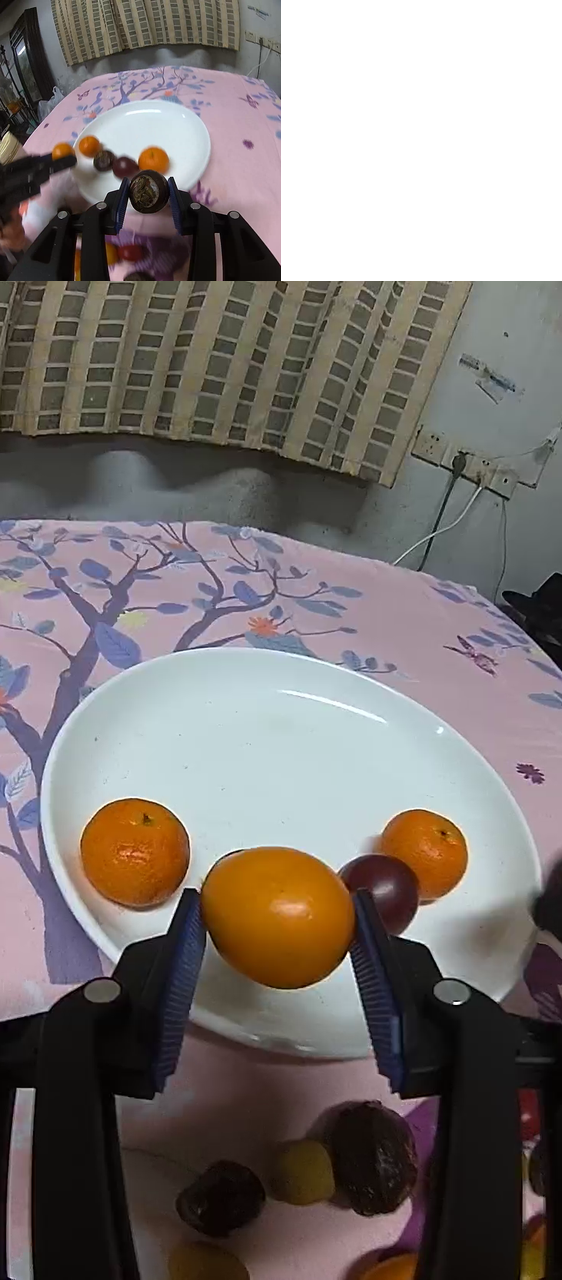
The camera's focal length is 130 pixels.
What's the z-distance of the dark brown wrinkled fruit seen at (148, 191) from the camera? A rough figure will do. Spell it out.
one hundred four millimetres
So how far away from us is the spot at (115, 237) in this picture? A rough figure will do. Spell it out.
one hundred fifty millimetres
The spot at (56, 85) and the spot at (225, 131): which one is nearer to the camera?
the spot at (225, 131)
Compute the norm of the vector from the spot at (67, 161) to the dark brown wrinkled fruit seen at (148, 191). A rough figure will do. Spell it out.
one hundred five millimetres
